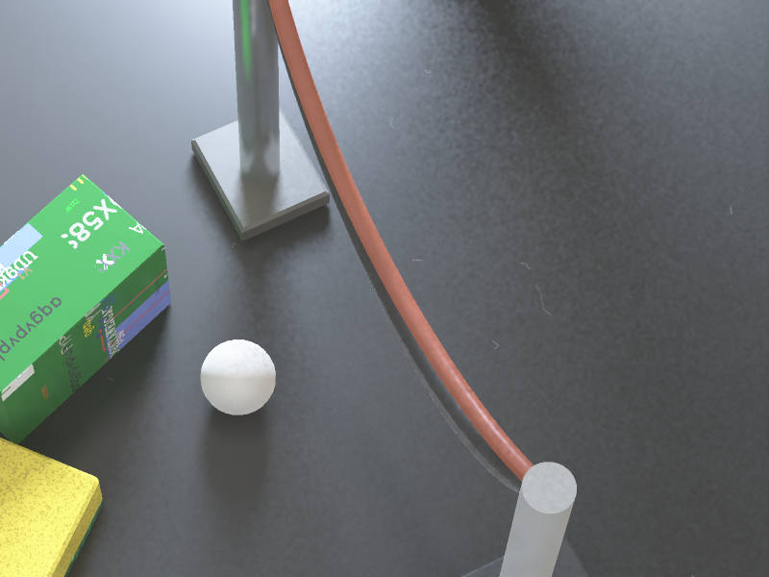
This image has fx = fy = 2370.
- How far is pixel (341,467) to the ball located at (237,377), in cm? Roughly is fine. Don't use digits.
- Eight centimetres
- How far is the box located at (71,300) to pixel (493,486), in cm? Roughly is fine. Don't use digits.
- Twenty-six centimetres
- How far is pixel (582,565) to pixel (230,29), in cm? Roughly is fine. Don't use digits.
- Forty-one centimetres
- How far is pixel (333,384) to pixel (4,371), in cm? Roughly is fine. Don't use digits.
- Twenty centimetres
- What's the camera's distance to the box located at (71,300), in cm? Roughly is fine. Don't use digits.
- One hundred thirty centimetres
